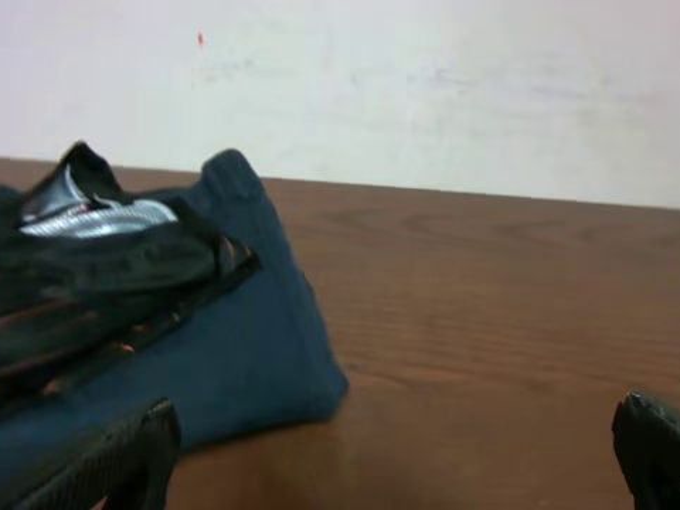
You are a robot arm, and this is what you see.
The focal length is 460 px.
### If the gripper moves 80 mm in the direction it points, is it still short of the navy cloth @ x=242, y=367, or not?
yes

### Give the horizontal offset in the image from the fingertips to the navy cloth. Answer in a sentence.
My estimate is 86 mm left.

